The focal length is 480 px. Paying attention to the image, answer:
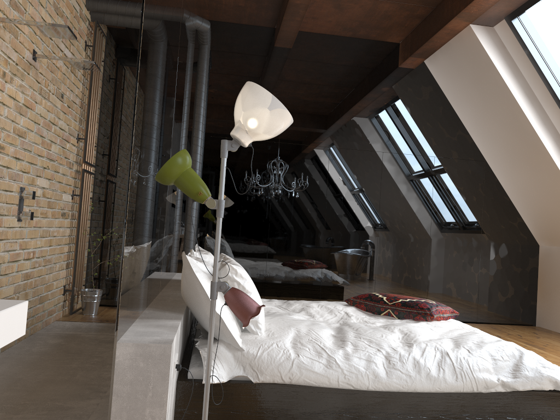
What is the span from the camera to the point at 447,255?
5.94m

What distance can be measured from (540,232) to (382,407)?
441 cm

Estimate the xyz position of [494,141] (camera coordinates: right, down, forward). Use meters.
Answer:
(2.51, -0.80, 5.68)

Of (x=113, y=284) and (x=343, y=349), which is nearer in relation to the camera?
(x=343, y=349)

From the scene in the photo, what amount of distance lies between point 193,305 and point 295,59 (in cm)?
402

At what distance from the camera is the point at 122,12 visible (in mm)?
4707

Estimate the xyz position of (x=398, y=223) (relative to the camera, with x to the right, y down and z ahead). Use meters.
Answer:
(1.44, 0.17, 5.87)

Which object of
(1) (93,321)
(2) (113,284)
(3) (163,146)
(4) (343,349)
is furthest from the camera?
(2) (113,284)

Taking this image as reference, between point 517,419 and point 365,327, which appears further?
point 365,327

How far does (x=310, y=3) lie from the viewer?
5.07 m

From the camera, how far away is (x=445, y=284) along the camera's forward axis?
5925mm

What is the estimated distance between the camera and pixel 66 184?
14.7 ft

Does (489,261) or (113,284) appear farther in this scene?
(489,261)

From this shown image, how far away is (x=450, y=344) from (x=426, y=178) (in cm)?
347

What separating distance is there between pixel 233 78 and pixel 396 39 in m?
2.03

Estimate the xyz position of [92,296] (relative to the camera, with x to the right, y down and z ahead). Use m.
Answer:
(-1.86, 0.85, 4.79)

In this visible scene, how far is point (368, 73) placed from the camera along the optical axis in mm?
5891

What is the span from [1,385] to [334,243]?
12.5 ft

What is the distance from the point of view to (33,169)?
3.65 meters

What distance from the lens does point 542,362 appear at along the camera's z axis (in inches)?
104

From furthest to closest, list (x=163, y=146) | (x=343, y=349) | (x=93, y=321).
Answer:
(x=93, y=321) > (x=163, y=146) > (x=343, y=349)

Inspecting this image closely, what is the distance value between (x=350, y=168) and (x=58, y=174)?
320 cm

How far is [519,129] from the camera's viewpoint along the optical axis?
16.9 ft
